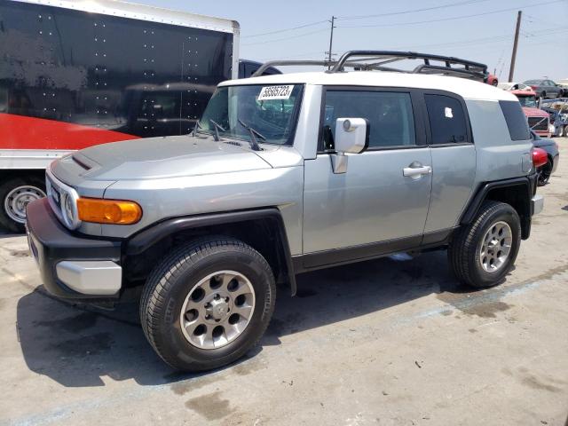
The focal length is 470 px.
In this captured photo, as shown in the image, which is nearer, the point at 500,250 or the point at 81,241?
the point at 81,241

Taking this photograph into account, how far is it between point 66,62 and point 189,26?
166cm

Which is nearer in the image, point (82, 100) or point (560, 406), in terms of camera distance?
point (560, 406)

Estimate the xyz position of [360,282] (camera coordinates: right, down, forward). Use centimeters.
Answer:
(78, 71, 473)

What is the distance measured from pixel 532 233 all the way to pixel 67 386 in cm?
643

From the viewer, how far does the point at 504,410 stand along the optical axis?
277 centimetres

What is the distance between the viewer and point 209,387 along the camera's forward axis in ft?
9.60

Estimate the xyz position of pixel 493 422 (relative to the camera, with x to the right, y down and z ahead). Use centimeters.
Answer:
(120, 120, 267)

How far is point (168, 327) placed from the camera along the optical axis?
2811 mm

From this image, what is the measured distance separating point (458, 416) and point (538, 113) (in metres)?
16.9

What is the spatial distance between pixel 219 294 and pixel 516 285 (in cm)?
331

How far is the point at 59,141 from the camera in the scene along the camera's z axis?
219 inches

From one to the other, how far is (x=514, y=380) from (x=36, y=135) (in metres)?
5.39

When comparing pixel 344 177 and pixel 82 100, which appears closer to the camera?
pixel 344 177

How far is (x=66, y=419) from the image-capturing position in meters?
2.58

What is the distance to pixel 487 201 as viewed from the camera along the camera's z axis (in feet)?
14.7

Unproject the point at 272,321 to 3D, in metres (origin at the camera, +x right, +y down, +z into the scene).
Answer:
(-0.09, 0.90, 3.83)

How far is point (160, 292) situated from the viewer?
2.76 m

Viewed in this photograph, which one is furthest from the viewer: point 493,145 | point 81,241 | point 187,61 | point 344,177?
point 187,61

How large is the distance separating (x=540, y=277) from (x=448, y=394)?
278 cm

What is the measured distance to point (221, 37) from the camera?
6.52 m

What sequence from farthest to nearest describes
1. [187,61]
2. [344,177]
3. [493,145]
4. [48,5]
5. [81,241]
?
1. [187,61]
2. [48,5]
3. [493,145]
4. [344,177]
5. [81,241]

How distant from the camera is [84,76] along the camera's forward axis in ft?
18.3
